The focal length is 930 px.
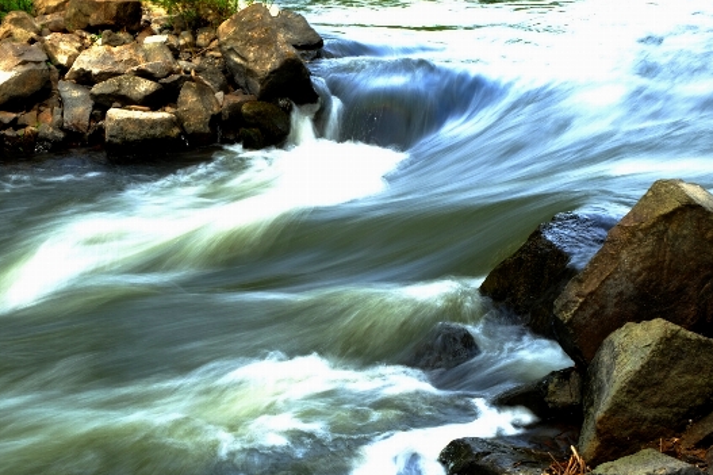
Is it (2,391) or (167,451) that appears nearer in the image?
(167,451)

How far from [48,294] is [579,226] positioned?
3883 mm

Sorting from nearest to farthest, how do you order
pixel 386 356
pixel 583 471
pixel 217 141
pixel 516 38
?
pixel 583 471
pixel 386 356
pixel 217 141
pixel 516 38

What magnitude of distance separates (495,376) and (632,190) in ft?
9.00

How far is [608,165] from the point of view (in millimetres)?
8178

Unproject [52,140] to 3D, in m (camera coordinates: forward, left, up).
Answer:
(9.78, 3.18, 1.02)

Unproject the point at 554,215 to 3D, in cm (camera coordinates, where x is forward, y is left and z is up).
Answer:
(608, -129, 14)

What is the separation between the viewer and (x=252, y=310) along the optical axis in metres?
6.17

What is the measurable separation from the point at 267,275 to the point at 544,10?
9.31 metres

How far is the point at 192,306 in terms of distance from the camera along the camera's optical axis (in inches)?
252

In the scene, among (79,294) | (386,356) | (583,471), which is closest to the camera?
(583,471)

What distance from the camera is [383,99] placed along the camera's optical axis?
34.5 ft

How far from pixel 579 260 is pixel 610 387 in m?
1.25

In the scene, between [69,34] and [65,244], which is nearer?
[65,244]

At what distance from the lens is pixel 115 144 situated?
9517 mm

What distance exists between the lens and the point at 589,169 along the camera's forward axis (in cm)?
815

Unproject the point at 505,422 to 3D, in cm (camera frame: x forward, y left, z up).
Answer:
(444, -71, -88)

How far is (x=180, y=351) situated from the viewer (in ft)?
18.9

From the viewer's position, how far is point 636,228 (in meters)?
4.27

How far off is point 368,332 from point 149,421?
1.44 m

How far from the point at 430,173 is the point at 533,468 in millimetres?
5361

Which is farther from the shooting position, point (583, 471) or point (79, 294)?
point (79, 294)

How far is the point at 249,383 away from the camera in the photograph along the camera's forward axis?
5.20m
